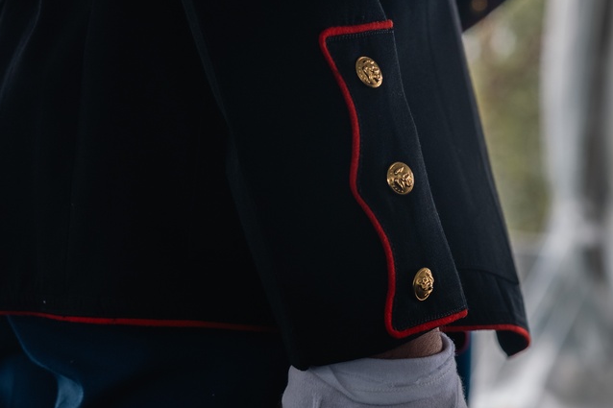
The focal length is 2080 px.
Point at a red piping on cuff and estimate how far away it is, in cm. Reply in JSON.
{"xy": [355, 180], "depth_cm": 124.1}
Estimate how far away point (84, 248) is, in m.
1.296
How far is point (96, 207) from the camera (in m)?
1.294
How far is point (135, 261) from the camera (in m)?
1.289
